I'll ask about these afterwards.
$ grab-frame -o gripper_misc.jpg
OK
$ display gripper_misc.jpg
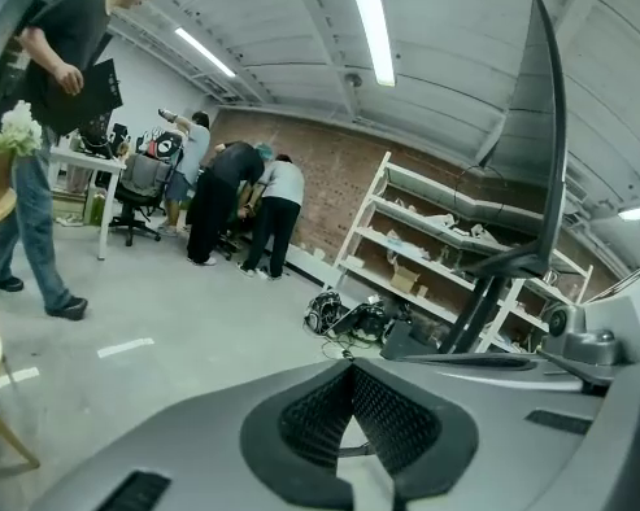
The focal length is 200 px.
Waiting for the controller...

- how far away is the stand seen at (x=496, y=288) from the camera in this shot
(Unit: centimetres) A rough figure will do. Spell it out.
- Fifty-three centimetres
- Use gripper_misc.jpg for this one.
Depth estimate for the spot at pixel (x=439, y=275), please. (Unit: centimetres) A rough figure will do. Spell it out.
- Two hundred forty-four centimetres
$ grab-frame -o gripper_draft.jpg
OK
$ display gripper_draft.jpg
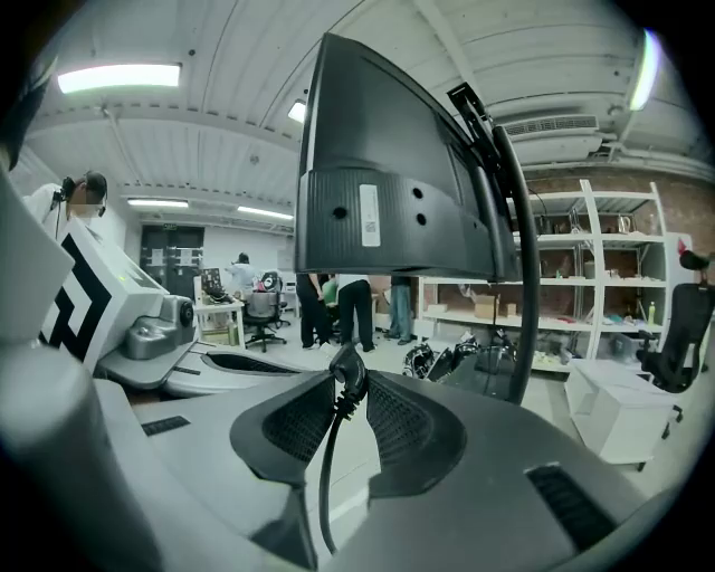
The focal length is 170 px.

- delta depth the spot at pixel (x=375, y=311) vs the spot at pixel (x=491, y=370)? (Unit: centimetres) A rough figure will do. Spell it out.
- Two hundred ninety-two centimetres
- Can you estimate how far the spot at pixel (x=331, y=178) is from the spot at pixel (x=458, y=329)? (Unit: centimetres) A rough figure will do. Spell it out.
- Two hundred eighty-one centimetres
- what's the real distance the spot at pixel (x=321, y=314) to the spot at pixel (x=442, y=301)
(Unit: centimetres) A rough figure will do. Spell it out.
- One hundred eighty-eight centimetres
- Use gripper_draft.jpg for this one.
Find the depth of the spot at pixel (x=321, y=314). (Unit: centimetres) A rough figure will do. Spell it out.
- Two hundred thirty-two centimetres
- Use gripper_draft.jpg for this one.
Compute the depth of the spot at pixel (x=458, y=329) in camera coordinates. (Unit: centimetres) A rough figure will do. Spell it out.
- Two hundred thirty centimetres
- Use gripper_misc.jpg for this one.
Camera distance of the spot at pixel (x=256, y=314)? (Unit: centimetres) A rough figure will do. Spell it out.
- One hundred sixty-five centimetres
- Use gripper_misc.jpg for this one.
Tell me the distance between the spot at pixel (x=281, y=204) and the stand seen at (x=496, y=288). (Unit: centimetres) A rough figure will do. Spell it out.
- Two hundred nine centimetres
